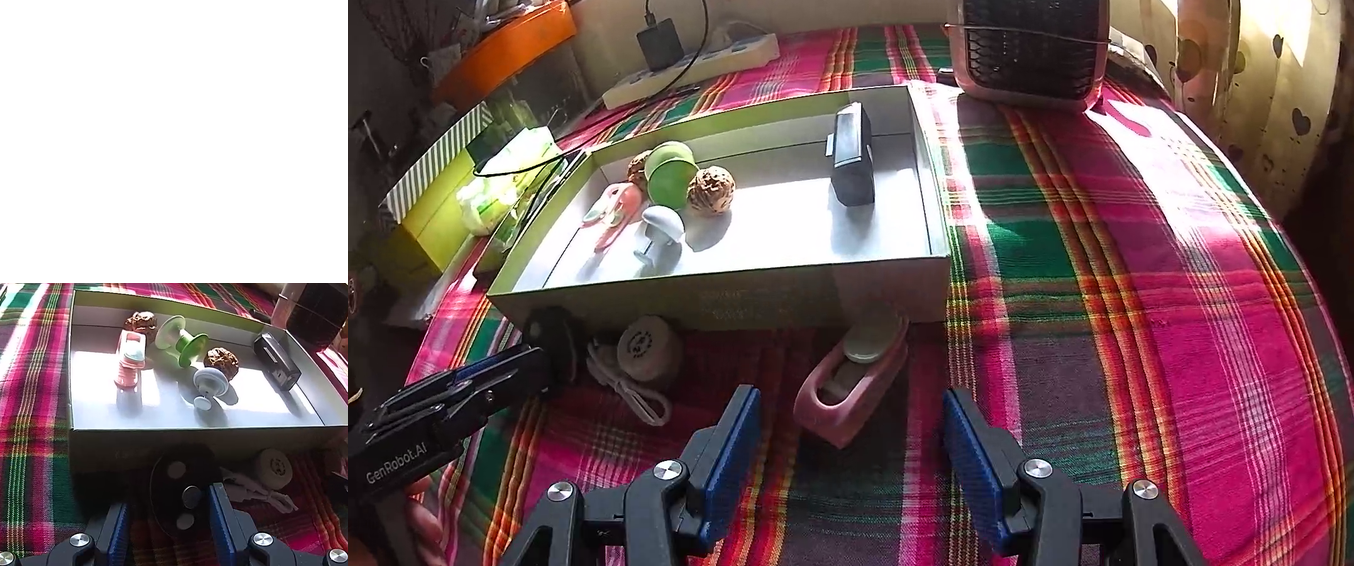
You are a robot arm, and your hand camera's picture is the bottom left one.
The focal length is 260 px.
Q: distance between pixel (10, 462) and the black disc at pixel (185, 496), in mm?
94 mm.
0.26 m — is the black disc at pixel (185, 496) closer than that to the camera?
Yes.
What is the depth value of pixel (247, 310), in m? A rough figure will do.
0.39 m.
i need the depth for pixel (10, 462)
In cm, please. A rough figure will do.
12 cm.
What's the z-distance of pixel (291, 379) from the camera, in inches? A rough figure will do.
9 in.
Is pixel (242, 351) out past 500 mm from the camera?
No.
